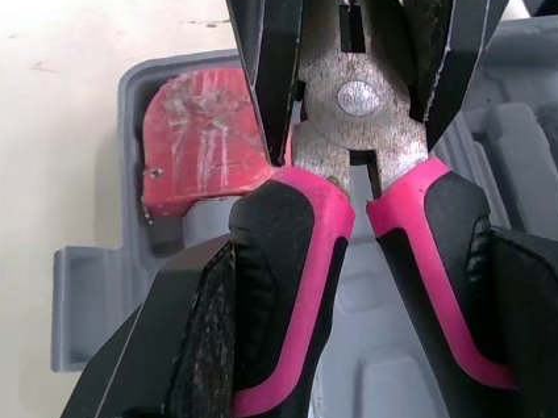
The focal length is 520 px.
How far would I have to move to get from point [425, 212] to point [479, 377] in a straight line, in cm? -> 2.7
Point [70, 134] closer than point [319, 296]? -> No.
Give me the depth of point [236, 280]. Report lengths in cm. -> 8.6
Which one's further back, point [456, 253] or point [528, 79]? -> point [528, 79]
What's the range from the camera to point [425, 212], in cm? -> 8.7
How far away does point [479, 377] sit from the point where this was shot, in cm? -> 7.7
